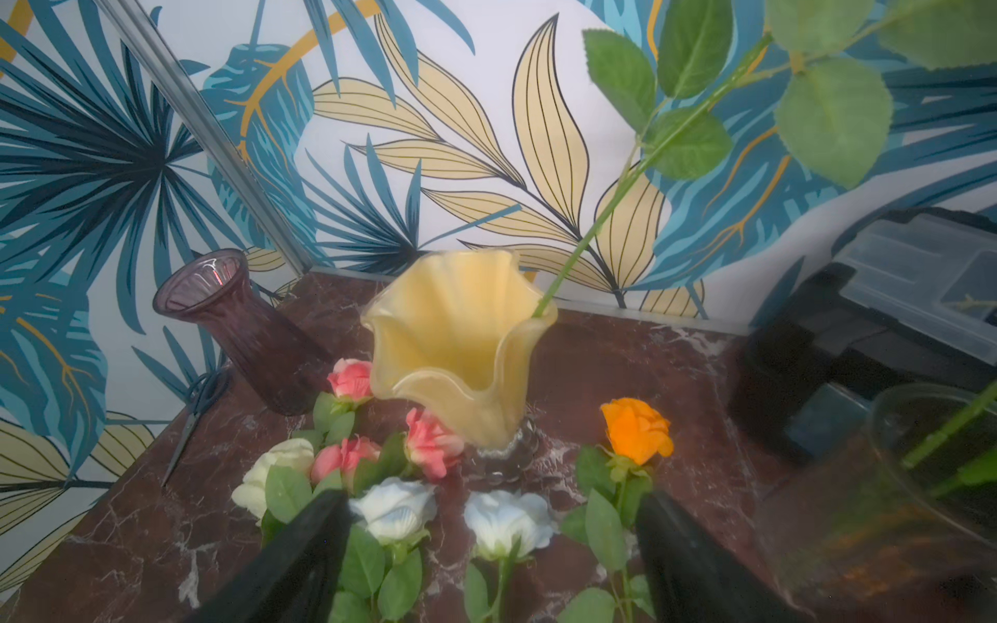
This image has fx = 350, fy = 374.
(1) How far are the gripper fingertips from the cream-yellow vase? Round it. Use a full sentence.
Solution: The straight-line distance between the gripper tips and the cream-yellow vase is 24 centimetres.
